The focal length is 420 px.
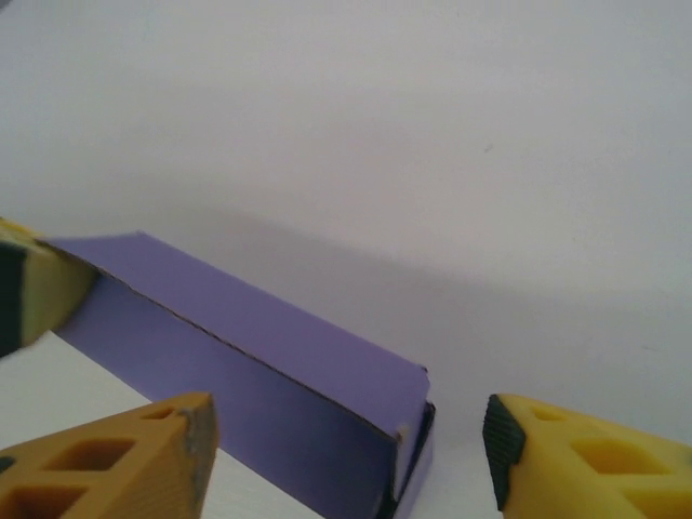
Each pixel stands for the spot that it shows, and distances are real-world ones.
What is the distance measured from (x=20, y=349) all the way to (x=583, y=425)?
0.581 feet

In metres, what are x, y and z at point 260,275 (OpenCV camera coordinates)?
(-0.060, 0.011, 0.285)

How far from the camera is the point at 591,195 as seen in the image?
26.9cm

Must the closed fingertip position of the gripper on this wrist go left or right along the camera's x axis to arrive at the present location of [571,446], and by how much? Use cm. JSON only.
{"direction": "right", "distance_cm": 3.6}

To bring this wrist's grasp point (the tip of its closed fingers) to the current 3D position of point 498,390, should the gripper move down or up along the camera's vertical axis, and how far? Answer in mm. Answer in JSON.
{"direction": "down", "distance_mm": 34}

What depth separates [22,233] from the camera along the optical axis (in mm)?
151

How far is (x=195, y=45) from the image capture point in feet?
1.433

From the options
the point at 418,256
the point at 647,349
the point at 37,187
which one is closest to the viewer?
the point at 647,349

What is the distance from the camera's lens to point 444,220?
280 mm

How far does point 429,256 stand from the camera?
269mm

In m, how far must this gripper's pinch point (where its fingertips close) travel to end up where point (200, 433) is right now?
0.032

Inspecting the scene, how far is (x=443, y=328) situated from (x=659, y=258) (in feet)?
0.427

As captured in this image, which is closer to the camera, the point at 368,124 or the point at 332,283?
the point at 332,283

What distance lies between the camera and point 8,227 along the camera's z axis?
150 mm

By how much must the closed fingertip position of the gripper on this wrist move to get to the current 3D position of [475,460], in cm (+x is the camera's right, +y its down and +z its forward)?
(6.2, 6.5, 11.6)

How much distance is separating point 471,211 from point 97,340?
0.223 metres

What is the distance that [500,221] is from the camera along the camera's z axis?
27.2 centimetres

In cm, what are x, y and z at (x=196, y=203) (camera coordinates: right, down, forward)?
(-11.8, -4.3, 32.7)

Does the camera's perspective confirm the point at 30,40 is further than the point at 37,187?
Yes

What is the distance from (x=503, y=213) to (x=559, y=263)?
0.154 ft

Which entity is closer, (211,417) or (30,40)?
(211,417)

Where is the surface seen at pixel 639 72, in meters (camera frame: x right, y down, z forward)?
(0.216, -0.138, 0.310)

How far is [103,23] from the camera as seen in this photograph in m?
0.497

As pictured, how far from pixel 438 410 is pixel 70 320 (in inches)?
7.03

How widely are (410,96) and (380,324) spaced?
19.5 centimetres

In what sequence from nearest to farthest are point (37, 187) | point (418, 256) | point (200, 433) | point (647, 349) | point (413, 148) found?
point (200, 433)
point (647, 349)
point (418, 256)
point (413, 148)
point (37, 187)

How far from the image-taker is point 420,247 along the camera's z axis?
0.273 metres
